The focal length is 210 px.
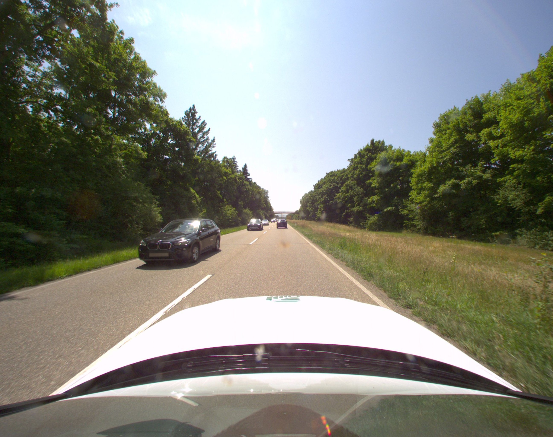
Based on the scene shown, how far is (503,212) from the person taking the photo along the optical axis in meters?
16.4

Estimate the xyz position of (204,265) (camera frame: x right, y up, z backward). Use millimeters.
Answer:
(-2541, -1606, -6928)

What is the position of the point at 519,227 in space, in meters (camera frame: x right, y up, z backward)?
(17.87, -0.74, -15.46)

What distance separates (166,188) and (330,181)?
4203cm

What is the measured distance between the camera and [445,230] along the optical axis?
21.6 meters

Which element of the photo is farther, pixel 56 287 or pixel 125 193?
pixel 125 193

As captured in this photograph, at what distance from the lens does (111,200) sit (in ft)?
43.8

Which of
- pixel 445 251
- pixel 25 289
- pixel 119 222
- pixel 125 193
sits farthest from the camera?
pixel 125 193

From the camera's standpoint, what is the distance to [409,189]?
28.8 metres

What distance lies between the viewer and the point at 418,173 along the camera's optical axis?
923 inches

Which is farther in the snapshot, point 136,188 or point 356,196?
point 356,196

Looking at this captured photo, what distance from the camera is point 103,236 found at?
12542mm

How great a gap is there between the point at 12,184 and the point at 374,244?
15.2 m

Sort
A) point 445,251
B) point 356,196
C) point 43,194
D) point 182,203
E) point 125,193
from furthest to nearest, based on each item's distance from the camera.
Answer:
1. point 356,196
2. point 182,203
3. point 125,193
4. point 445,251
5. point 43,194

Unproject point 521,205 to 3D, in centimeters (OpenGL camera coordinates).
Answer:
(1818, 91, -1561)

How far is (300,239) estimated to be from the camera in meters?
15.5

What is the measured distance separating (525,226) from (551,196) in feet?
14.9

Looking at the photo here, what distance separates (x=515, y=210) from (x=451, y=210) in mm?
4604

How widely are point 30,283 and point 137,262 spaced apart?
2733 mm

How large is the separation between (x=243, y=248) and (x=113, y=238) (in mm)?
8945

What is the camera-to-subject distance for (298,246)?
11.5 metres

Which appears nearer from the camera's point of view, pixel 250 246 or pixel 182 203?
pixel 250 246

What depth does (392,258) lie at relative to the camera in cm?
689
